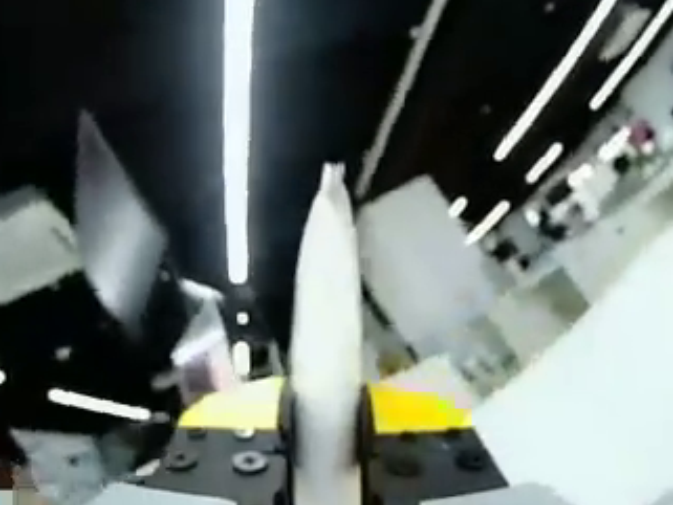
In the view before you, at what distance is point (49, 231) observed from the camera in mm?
2483

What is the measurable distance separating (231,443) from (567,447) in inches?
14.06

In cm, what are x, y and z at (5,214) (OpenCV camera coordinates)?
(-200.9, -15.5, 215.9)

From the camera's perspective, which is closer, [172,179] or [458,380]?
[458,380]

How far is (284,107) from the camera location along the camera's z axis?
3.071 metres

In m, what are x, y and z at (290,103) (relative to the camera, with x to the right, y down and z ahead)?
(-0.335, -1.070, 3.076)

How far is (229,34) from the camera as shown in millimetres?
1944

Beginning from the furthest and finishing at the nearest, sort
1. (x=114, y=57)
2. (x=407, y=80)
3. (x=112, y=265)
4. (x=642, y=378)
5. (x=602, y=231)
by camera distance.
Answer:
(x=407, y=80) > (x=602, y=231) > (x=114, y=57) > (x=112, y=265) > (x=642, y=378)

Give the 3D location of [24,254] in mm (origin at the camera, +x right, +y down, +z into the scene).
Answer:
(-2099, 88, 2478)

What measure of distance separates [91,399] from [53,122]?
3.791 meters

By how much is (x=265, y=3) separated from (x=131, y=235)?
6.369ft

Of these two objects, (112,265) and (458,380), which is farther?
(458,380)

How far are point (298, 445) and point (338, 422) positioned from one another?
0.011m

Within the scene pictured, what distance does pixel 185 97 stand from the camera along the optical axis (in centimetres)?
252.4

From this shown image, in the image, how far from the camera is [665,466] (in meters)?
0.190

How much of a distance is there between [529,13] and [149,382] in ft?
18.220

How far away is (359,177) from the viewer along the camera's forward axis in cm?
440.1

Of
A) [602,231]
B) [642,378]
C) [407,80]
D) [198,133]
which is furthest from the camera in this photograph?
[407,80]

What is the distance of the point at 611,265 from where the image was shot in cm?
244.5

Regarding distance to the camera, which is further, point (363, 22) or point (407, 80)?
point (407, 80)

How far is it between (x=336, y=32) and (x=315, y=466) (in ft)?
9.716

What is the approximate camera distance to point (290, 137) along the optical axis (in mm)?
3407

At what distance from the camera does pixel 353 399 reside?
0.107 m
